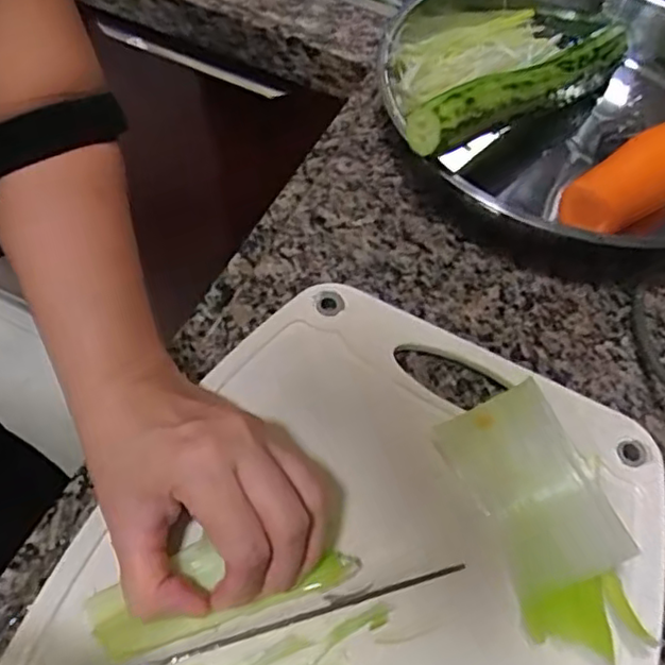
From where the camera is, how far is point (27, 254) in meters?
0.318

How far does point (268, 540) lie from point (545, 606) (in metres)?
0.131

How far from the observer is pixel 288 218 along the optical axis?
44.7cm

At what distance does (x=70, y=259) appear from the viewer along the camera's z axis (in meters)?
0.322

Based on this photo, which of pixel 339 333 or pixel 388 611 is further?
pixel 339 333

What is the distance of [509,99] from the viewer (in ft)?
1.467

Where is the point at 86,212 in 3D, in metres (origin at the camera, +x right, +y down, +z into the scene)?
(-0.118, -0.057, 0.322)

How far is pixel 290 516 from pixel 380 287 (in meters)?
0.185

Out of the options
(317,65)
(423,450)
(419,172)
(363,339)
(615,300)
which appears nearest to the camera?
(423,450)

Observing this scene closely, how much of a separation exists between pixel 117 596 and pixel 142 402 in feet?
0.279

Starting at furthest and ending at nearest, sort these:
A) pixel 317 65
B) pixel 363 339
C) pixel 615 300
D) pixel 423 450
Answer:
pixel 317 65 → pixel 615 300 → pixel 363 339 → pixel 423 450

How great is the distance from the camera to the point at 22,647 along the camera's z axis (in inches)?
11.30

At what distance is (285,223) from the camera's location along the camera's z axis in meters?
0.444

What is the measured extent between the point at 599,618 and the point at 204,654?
0.177m

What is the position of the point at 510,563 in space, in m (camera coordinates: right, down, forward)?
(0.084, 0.110, 0.323)

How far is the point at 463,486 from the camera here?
0.346 metres

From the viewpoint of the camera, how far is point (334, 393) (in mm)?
379

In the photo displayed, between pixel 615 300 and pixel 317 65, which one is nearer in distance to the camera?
pixel 615 300

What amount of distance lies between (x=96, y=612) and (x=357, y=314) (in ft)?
0.693

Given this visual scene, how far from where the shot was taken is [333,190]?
464mm

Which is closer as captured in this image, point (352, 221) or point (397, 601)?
point (397, 601)

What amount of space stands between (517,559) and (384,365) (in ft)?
0.409

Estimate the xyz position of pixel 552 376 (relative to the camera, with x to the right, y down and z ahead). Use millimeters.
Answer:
(128, 26, 399)
